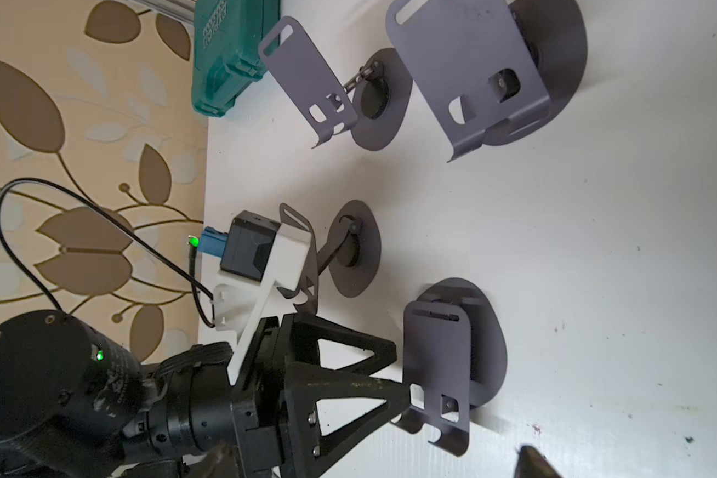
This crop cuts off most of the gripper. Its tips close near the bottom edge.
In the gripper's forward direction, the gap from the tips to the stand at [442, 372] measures 12.6 centimetres.
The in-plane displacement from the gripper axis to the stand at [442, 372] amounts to 4.4 centimetres right and 8.2 centimetres down.
